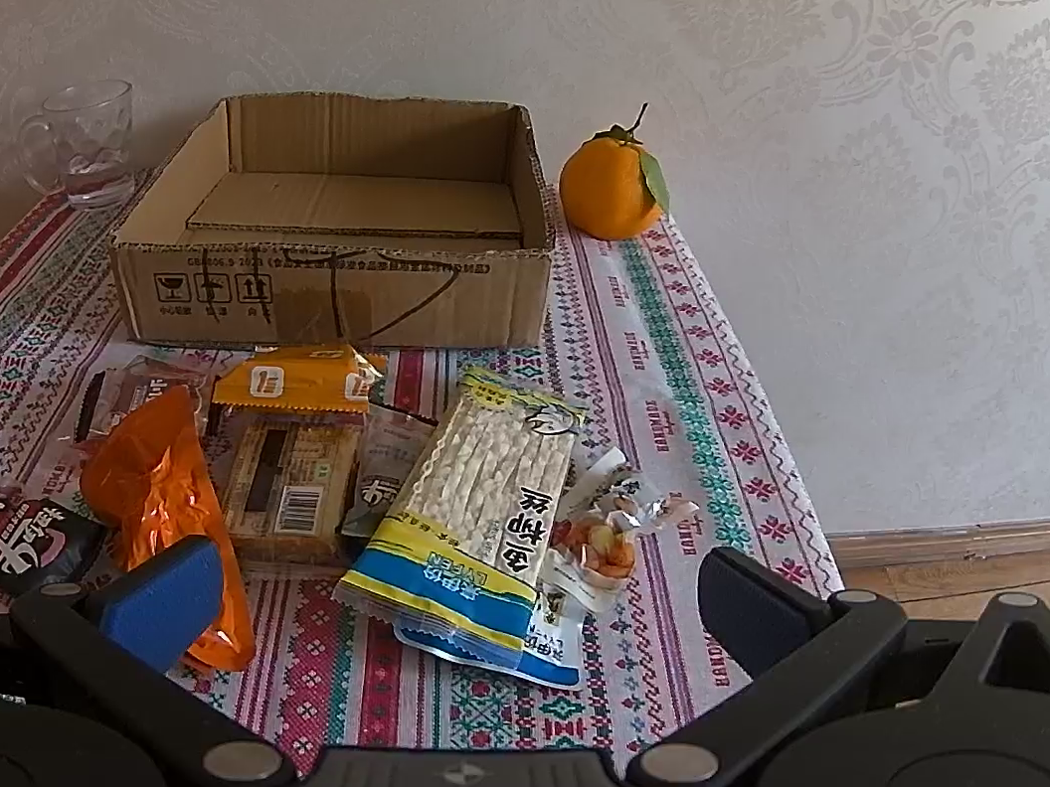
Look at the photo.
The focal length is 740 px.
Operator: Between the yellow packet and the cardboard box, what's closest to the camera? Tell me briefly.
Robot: The yellow packet is closer.
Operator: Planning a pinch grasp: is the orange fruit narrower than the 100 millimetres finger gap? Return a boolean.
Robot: True
